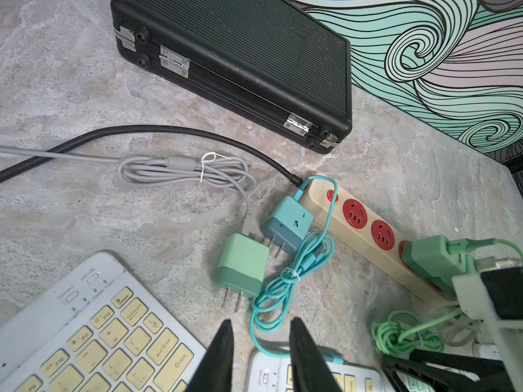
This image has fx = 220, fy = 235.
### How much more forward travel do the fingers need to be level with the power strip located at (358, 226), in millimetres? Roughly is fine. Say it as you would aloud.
One hundred sixty-six millimetres

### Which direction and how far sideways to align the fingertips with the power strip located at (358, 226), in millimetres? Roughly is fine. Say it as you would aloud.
Right one hundred nineteen millimetres

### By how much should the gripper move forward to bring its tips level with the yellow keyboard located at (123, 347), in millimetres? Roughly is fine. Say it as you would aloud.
Thirty-nine millimetres

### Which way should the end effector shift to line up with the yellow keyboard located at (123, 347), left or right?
Left

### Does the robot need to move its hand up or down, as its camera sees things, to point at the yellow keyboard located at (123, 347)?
Down

